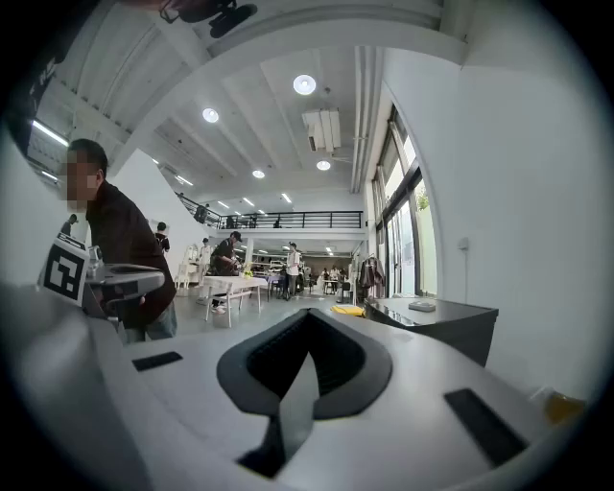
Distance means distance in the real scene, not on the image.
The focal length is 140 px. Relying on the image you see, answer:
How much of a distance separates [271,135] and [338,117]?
2.63 m

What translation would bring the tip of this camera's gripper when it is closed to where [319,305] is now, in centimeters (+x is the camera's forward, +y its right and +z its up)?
(392.9, 28.2, -194.5)

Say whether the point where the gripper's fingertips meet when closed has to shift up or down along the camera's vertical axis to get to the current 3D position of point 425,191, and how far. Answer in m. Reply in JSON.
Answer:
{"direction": "up", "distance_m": 0.790}

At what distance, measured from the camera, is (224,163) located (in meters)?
5.79

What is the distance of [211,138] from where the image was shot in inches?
178.04

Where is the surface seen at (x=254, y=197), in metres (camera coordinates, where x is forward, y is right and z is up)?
(6.659, -2.734, 2.007)

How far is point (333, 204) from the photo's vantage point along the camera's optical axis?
6412mm

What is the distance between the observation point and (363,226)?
5997 millimetres

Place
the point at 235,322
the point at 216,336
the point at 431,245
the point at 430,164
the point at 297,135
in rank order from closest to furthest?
the point at 430,164 → the point at 216,336 → the point at 431,245 → the point at 235,322 → the point at 297,135

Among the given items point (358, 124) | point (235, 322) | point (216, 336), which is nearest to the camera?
point (216, 336)

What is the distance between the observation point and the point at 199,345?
1188 millimetres

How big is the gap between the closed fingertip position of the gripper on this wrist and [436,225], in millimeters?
1680

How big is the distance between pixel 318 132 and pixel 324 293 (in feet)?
20.17

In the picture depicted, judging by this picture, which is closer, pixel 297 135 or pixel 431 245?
pixel 431 245

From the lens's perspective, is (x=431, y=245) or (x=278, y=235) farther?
(x=278, y=235)

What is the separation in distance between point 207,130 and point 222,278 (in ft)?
19.34

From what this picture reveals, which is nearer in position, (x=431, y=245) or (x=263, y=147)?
(x=431, y=245)

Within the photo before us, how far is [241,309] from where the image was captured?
113.13 inches

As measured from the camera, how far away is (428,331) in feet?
1.13

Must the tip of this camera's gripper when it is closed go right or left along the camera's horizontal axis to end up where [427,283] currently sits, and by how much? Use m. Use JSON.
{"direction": "right", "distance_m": 1.737}

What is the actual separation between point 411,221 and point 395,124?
8.161 feet

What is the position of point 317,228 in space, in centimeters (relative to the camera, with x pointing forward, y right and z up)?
(622.0, 27.9, 40.7)

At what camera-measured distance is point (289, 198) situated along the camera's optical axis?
6.64 metres

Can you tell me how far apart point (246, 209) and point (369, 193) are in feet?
18.77

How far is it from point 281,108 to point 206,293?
5.37 metres

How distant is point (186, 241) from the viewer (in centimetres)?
444.6

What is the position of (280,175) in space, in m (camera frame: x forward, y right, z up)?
(6.387, -1.409, 2.961)
